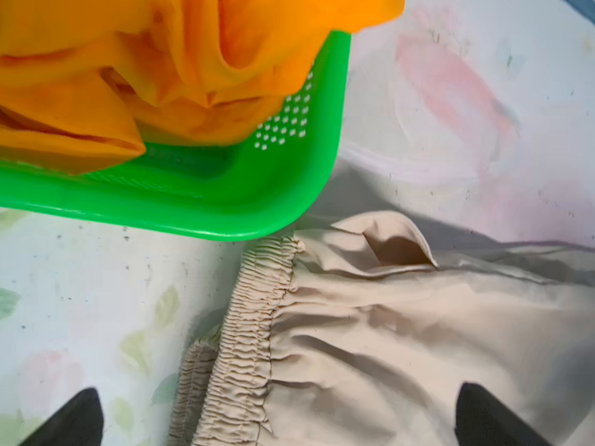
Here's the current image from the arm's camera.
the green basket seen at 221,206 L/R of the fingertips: left
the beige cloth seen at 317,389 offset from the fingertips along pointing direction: 9.7 cm
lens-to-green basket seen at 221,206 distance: 19.7 cm
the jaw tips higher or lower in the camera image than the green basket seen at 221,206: lower
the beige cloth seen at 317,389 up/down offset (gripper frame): down by 13.0 cm
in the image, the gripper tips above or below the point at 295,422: above
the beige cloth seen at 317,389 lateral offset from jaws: right by 2.8 cm
